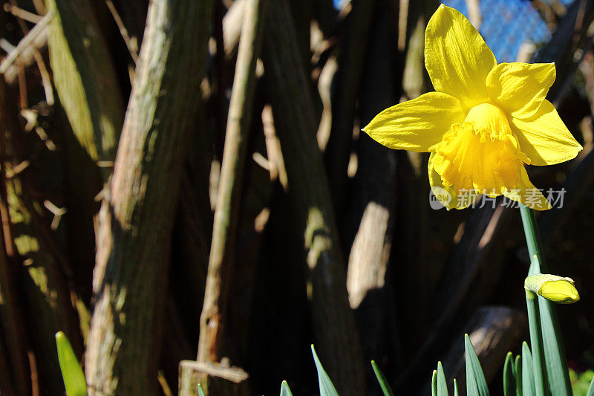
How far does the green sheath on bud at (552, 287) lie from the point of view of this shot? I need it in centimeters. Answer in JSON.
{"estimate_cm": 31.2}
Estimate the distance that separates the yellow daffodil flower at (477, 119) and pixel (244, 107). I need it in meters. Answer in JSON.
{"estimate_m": 0.200}
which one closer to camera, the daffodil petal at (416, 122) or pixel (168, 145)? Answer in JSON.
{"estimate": "daffodil petal at (416, 122)"}
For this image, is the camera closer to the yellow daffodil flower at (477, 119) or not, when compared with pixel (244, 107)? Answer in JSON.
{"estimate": true}
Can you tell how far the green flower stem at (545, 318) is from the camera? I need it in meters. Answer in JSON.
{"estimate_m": 0.359}
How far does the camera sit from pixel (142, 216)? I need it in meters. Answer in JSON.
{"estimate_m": 0.502}
